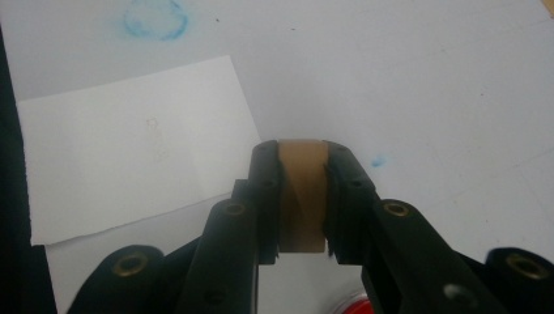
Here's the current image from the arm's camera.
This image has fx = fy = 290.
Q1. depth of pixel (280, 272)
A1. 18.4 centimetres

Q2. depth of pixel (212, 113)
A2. 20.9 centimetres

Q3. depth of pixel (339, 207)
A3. 8.1 centimetres

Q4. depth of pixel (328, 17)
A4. 25.3 centimetres

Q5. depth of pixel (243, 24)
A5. 23.7 centimetres

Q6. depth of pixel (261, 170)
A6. 8.7 centimetres

